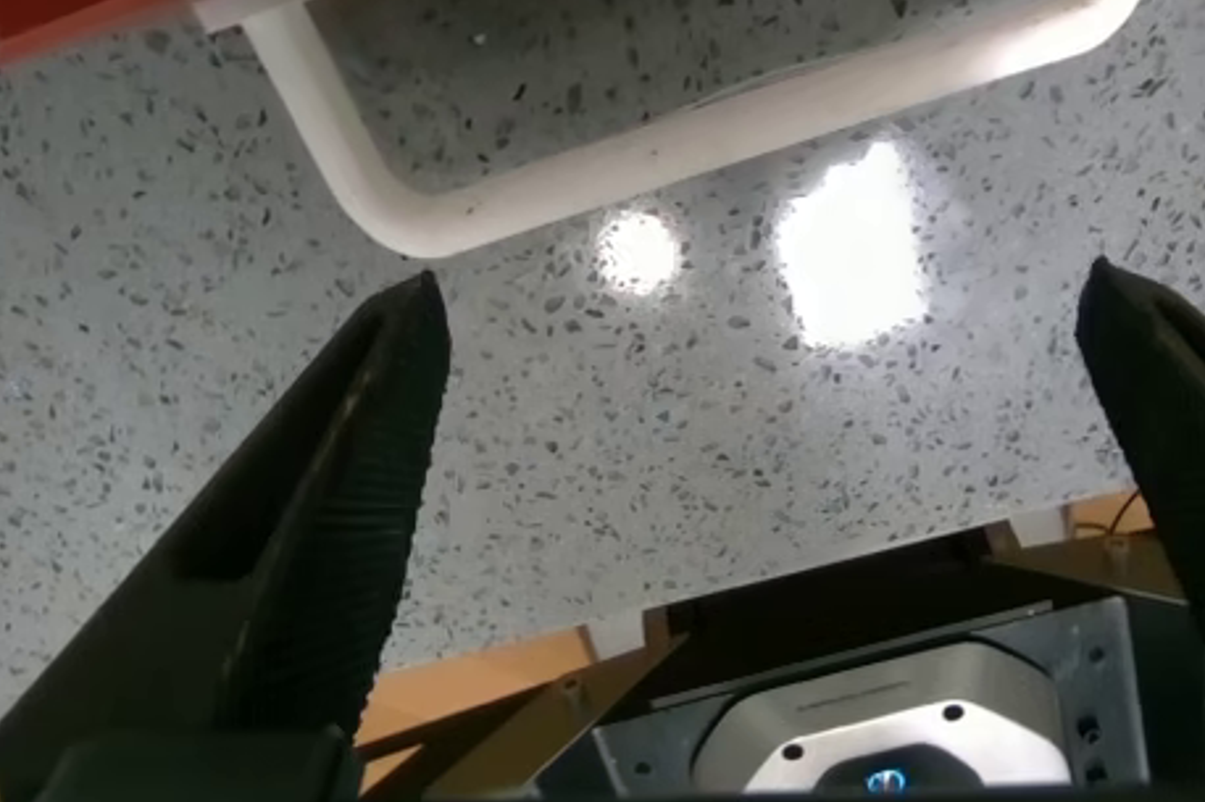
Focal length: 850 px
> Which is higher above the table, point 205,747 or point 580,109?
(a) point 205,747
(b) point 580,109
a
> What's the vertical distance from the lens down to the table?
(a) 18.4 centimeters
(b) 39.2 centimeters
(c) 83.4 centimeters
a
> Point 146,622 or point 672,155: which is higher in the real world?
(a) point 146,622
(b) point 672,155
a
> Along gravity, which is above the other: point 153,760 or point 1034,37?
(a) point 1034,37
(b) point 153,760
b
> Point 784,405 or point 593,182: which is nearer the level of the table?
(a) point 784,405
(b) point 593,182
a
